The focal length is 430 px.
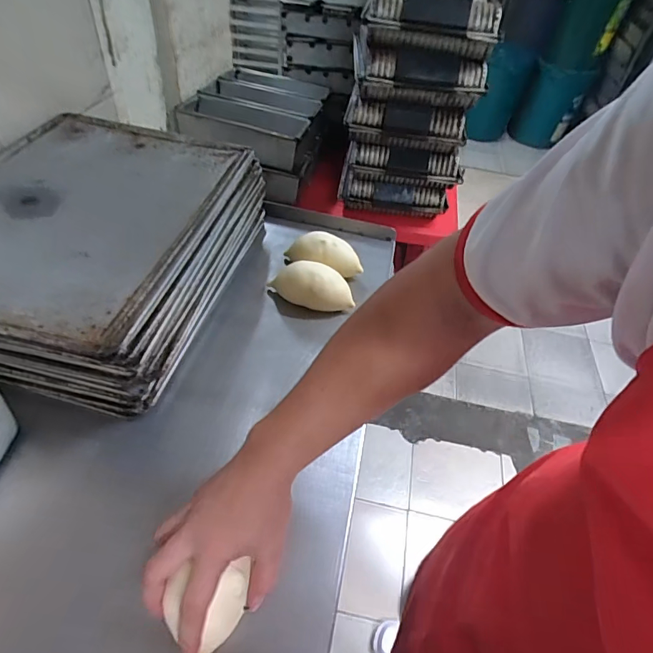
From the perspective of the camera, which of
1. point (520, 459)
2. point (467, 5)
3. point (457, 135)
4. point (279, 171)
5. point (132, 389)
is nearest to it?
point (132, 389)

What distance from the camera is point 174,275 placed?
1.757 ft

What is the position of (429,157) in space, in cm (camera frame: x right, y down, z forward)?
(26.4, -43.3, 111.2)

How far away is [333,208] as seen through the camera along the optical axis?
4.195ft

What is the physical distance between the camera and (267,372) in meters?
0.607

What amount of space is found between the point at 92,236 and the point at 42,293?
107mm

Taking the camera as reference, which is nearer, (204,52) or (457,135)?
(457,135)

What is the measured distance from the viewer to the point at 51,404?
0.545m

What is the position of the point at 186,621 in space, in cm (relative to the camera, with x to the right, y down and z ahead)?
(-11.1, 23.5, 34.7)

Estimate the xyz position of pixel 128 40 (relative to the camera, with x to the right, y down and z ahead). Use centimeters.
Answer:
(-41.8, -60.5, 91.9)

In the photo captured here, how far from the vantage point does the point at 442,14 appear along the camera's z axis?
2.755ft

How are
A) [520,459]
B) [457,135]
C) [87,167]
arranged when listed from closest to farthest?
[87,167] < [457,135] < [520,459]

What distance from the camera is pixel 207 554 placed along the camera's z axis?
0.363 m

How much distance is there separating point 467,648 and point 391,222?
1.002m

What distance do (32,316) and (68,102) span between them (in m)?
0.573

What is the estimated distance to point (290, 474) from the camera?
0.381 m

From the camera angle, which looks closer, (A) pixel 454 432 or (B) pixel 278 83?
(B) pixel 278 83

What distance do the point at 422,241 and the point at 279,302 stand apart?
62.2 centimetres

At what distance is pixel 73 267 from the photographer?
0.511 m

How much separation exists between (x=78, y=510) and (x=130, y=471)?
0.202ft

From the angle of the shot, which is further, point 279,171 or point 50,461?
point 279,171

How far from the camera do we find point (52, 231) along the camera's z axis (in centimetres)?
55.2

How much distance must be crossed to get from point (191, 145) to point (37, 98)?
27.6 centimetres
